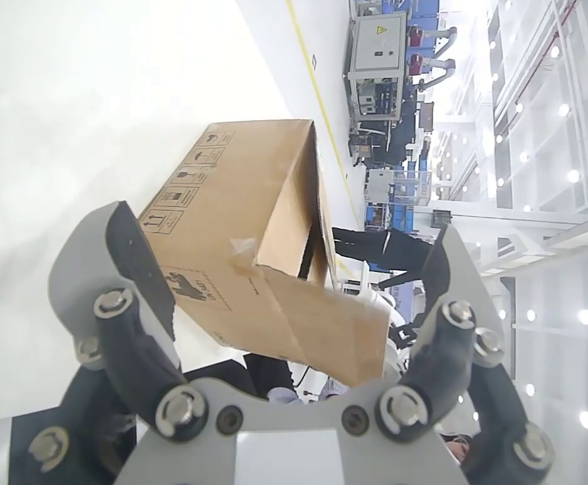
Operator: What is the Euclidean distance between the surface at x=507, y=109 and the surface at x=320, y=33? (Unit: meters) Answer in JSON.
Robot: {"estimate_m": 5.73}
Operator: Along the viewing direction, how far away is the surface at x=491, y=213? (Unit: meters) Answer in JSON.
Robot: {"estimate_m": 6.40}
Operator: Order the surface at x=555, y=297 and the surface at x=313, y=415 by distance to the camera: which is closest? Answer in JSON.
Robot: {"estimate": "surface at x=313, y=415"}
Operator: Find the difference in distance from the camera, the surface at x=237, y=292 versus the surface at x=69, y=155. (Unit: meters) Answer in JSON.
Robot: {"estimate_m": 0.07}
